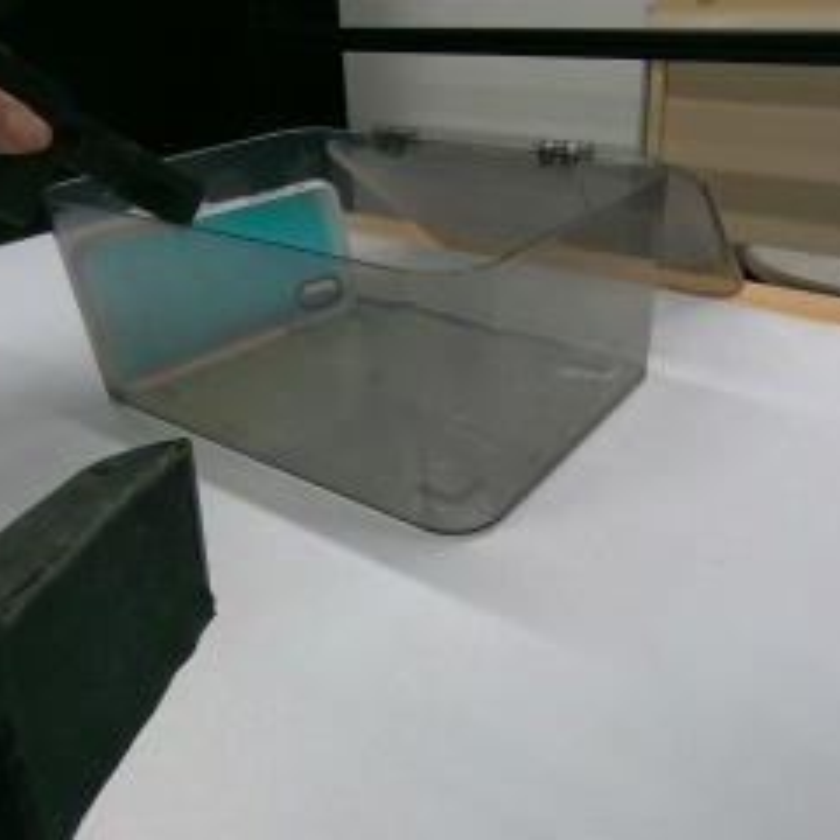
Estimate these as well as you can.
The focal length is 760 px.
Q1. Range to the box at pixel <379, 327>, in mm? Write numbers in words.
A1. Two hundred thirty-seven millimetres

Q2. how wide the phone is, in mm? Write numbers in words.
A2. Forty-seven millimetres

Q3. The box at pixel <379, 327> width, in mm? Write numbers in words.
A3. Two hundred forty-nine millimetres

